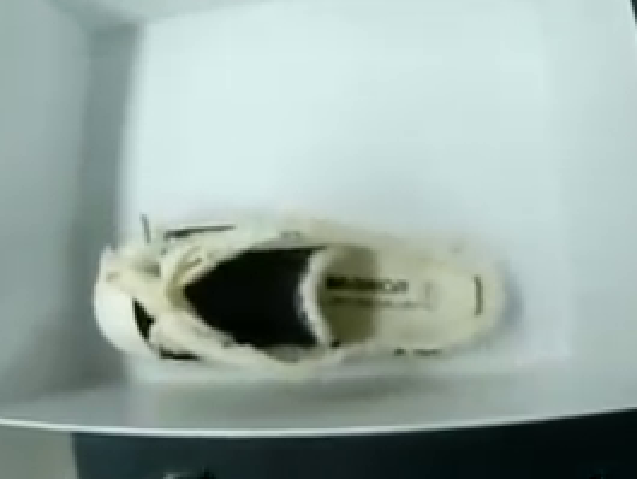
Could you check which is nearer to the camera, point 467,338 or point 224,439?
Point 467,338.
Could you check which is nearer to the camera, point 10,179 or point 176,92?
Point 10,179.
Could you check which is nearer to the camera, point 402,306 or point 104,186?
Point 402,306.
